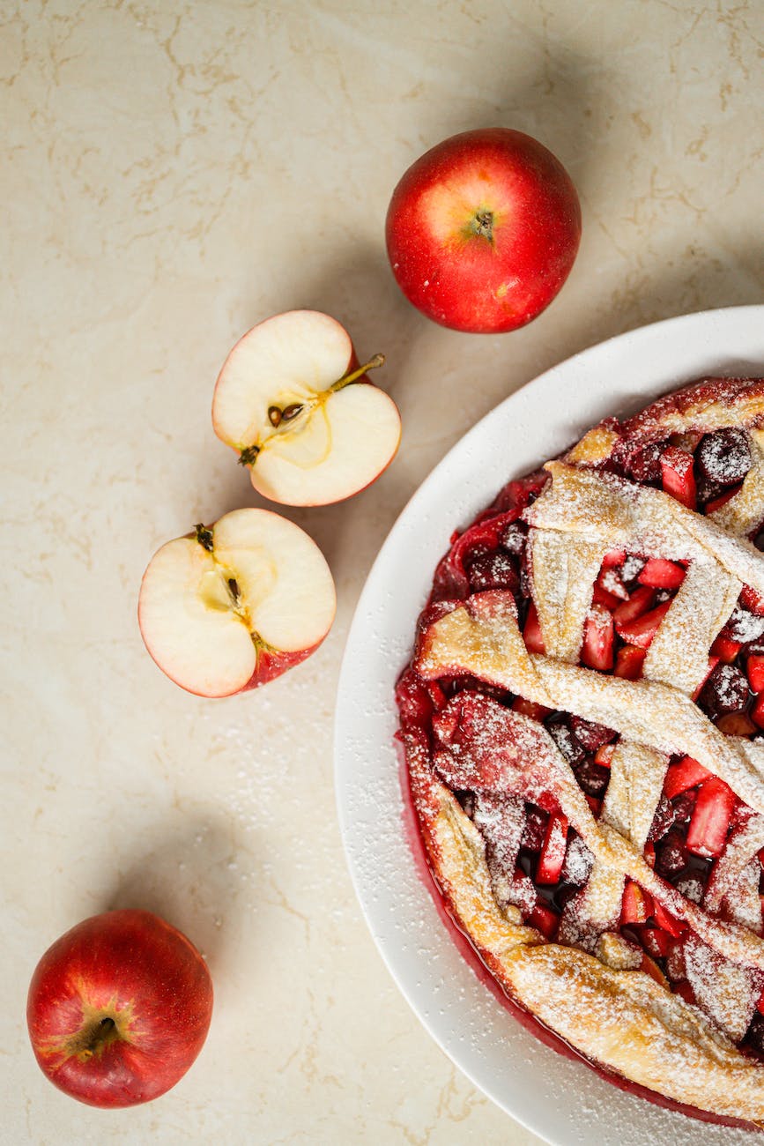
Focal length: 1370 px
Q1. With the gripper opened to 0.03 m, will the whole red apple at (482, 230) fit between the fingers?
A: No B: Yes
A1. A

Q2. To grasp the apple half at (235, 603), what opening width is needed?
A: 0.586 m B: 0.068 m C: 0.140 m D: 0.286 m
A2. B

